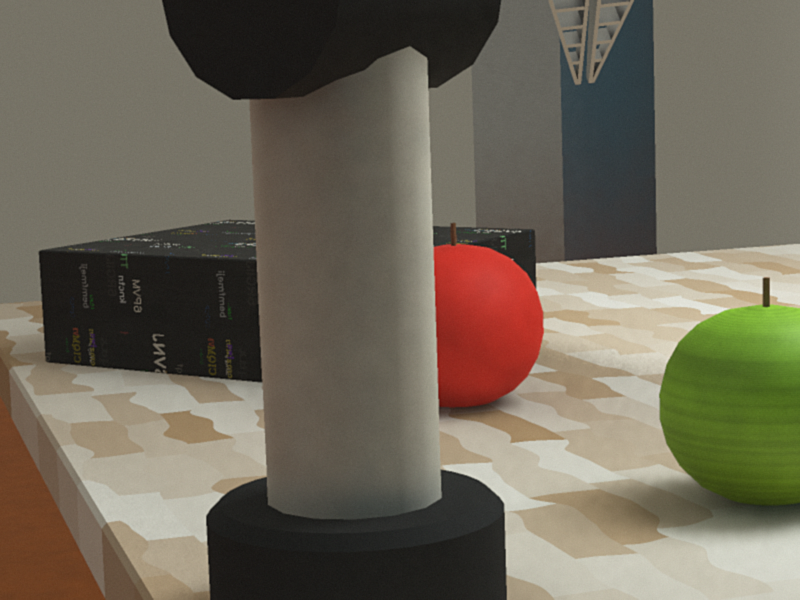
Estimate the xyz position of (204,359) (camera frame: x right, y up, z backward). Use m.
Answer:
(-0.098, -0.030, -0.901)

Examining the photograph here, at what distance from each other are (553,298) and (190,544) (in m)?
0.57

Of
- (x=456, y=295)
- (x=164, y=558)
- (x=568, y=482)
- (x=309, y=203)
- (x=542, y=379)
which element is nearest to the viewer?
(x=309, y=203)

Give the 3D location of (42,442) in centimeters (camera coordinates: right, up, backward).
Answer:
(-16.2, -6.4, -80.9)

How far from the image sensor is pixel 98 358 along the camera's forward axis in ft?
3.09

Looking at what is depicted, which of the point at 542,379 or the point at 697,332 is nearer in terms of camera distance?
the point at 697,332

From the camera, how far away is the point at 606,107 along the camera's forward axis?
2.15 meters

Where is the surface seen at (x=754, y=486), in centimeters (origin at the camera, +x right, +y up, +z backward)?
(11.9, -6.2, -60.0)

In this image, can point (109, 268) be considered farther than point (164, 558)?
Yes

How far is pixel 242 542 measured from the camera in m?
0.48

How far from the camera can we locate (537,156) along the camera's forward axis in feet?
7.27

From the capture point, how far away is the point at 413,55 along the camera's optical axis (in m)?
0.48

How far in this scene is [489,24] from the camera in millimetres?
502

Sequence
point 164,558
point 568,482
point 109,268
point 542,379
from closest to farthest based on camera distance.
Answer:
1. point 164,558
2. point 568,482
3. point 542,379
4. point 109,268

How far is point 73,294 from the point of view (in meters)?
0.94

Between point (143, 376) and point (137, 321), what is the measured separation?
3.0cm

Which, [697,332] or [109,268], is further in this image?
[109,268]

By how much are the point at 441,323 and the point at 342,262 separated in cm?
29.2

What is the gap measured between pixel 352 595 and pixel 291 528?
0.03 metres

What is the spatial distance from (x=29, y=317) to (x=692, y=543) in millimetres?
647

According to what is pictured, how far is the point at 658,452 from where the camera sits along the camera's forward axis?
0.71 m

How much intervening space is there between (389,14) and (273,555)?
14.6 cm

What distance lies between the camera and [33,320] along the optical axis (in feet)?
3.67
